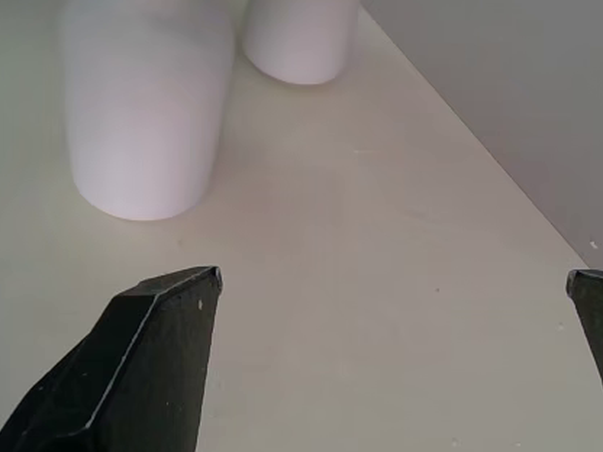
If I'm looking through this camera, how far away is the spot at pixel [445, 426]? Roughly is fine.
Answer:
12 inches
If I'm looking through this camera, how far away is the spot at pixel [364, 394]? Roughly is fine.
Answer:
12 inches
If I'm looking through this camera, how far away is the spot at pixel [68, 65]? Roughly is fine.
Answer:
10 inches
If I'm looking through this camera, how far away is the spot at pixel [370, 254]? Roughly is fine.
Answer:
15 inches
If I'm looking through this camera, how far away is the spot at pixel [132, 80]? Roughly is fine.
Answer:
10 inches
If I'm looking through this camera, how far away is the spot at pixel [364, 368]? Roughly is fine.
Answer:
13 inches
